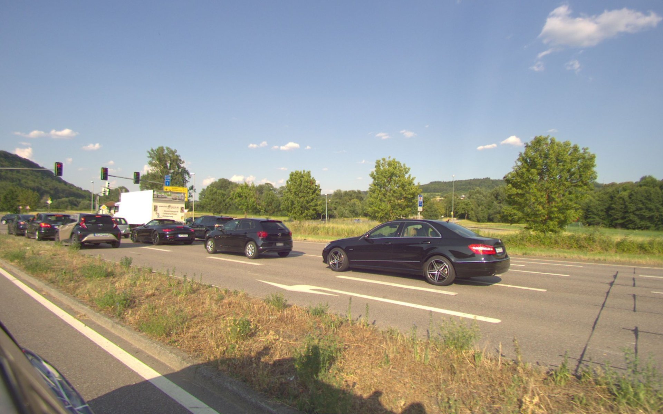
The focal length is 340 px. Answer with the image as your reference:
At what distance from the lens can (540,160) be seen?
90.6 feet

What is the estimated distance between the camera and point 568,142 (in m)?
27.2

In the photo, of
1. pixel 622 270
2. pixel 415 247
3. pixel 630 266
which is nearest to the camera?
pixel 415 247

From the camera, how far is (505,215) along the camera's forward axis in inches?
1164

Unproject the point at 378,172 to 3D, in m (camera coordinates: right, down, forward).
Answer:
(5.68, -3.53, 37.68)

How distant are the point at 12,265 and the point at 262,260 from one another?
263 inches

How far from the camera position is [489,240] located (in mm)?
7057

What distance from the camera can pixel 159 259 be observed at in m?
11.5

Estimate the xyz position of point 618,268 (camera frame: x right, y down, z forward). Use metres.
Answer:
(10.13, 2.10, 11.95)

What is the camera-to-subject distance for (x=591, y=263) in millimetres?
13407

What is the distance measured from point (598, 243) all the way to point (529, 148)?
1407cm

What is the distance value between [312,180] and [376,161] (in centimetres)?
1337

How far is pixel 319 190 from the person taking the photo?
49.4 m

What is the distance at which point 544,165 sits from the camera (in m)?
28.5

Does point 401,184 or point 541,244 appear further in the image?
point 401,184

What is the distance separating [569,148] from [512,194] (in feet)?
17.7

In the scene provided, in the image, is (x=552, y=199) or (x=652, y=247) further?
(x=552, y=199)

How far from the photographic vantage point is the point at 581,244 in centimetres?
1817

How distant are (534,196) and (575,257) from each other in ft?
49.6

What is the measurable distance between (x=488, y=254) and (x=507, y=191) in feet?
84.9

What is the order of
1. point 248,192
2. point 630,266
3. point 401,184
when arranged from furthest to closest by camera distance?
1. point 248,192
2. point 401,184
3. point 630,266

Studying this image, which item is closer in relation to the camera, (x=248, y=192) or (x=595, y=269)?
(x=595, y=269)

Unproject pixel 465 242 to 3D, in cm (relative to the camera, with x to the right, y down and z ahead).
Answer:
(294, 76, 731)
